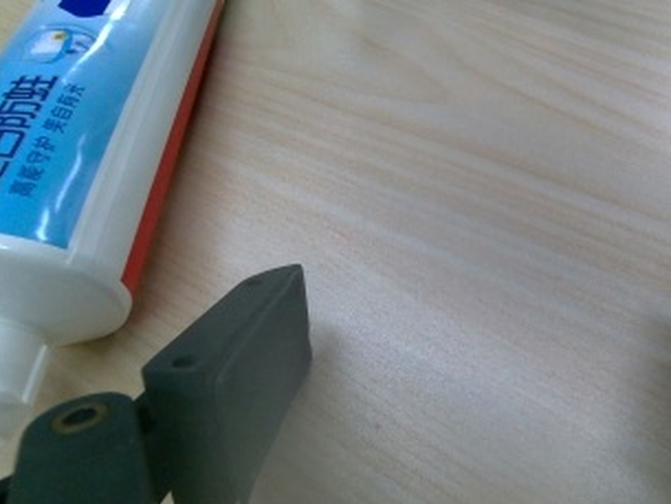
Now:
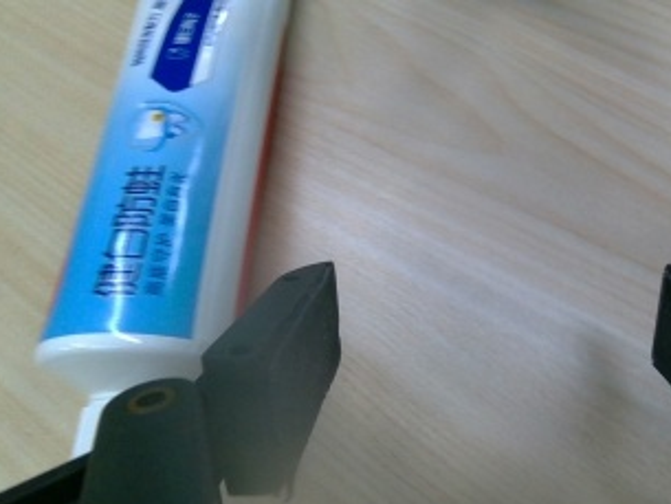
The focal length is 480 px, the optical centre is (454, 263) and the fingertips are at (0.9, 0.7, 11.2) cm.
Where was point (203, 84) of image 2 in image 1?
[118, 14]
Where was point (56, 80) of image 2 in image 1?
out of view
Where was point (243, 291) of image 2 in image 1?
[147, 229]
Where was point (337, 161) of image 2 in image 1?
[273, 116]
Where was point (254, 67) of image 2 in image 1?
[181, 12]
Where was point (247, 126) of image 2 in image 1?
[167, 62]
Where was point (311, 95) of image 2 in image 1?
[248, 59]
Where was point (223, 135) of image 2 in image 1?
[136, 65]
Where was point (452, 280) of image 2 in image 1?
[403, 225]
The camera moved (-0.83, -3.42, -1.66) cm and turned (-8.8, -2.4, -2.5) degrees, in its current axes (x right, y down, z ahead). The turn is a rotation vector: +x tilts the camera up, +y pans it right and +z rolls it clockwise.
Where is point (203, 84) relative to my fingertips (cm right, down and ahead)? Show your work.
Same point in image 1: (118, 14)
Lens distortion: small
Corrected for the turn = (118, 14) rotated by (8.8, 2.4, 2.5) degrees = (129, -95)
Parallax in y = -95 - 84 = -179 px
Pixels from centre = -95 - 263 = -358 px
Depth = (focal length × move down - pixels from centre × move ahead) / parallax = (480 × (-3.42) - (-358) × (-1.66)) / (-179) = (-1641.6 - 594.28) / (-179) = -2235.88 / (-179) = 12.5 cm
Right of the camera = (x - centre x) × depth / focal length = (203 - 454) × 12.5 / 480 = -6.5 cm
Down from the camera = (y - centre y) × depth / focal length = (84 - 263) × 12.5 / 480 = -4.7 cm
Offset = (right, down, depth) - fingertips = (-6.5, -4.7, 12.5) - (0.9, 0.7, 11.2) = (-7.4, -5.4, 1.3) cm
Between the fingers? no
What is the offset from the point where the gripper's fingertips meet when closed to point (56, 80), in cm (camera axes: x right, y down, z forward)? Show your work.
Same point in image 1: out of view, so can't triangulate
Estimated depth ≈ 16.1 cm
Right of the camera ≈ -13.5 cm
Down from the camera ≈ -6.2 cm
Offset = (right, down, depth) - fingertips = (-13.5, -6.2, 16.1) - (0.9, 0.7, 11.2) = (-14.4, -6.9, 4.9) cm
Between the fingers? no
